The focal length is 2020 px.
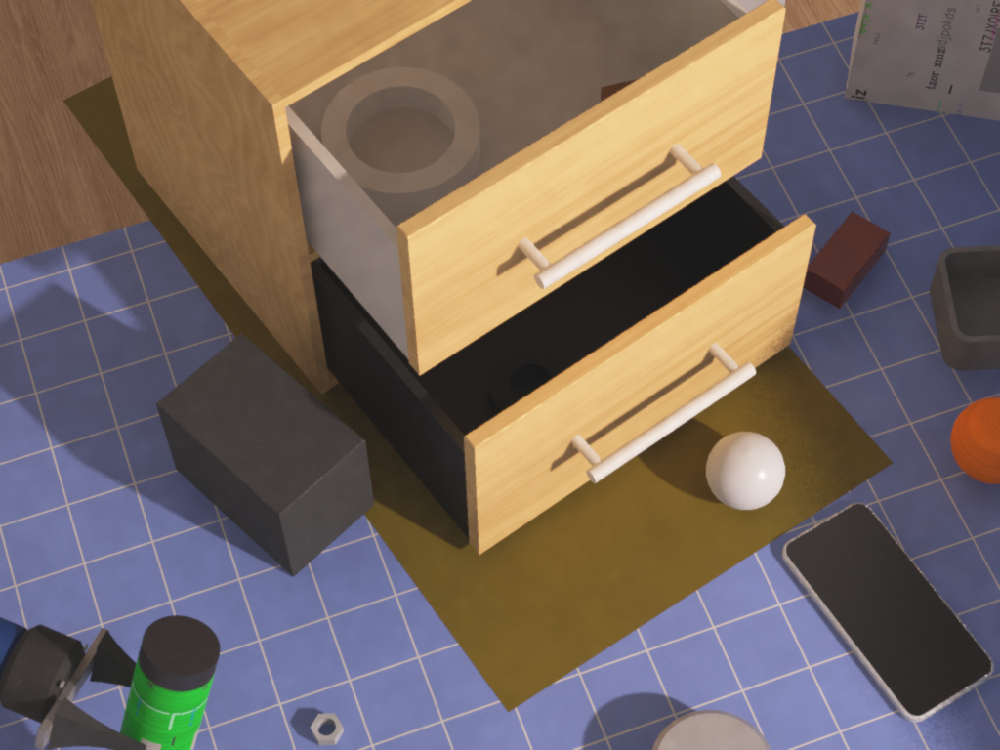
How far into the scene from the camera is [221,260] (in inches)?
61.76

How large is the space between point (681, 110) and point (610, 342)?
0.540 feet

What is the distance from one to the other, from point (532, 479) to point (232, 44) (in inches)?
14.55

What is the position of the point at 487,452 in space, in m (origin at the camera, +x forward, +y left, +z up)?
(1.333, 0.008, -0.051)

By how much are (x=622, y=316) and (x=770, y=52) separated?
0.300m

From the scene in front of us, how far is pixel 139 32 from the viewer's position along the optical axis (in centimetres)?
140.5

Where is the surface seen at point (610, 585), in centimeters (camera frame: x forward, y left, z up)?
(144.8, -7.9, -15.1)

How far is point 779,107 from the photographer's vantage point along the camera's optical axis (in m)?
1.670

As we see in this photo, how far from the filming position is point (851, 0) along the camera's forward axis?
288.6 cm

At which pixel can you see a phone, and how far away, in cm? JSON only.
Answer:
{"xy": [888, 611], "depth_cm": 142.7}

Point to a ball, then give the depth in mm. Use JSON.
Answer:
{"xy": [745, 471], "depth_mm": 1434}

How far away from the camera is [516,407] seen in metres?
1.331

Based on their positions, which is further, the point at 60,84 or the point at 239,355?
the point at 60,84

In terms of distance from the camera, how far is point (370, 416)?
1.504 m

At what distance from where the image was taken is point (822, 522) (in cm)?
146.3

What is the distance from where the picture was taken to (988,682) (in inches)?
55.41

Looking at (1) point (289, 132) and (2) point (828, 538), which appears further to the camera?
(2) point (828, 538)

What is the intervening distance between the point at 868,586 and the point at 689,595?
0.127m

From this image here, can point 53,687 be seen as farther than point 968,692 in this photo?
No
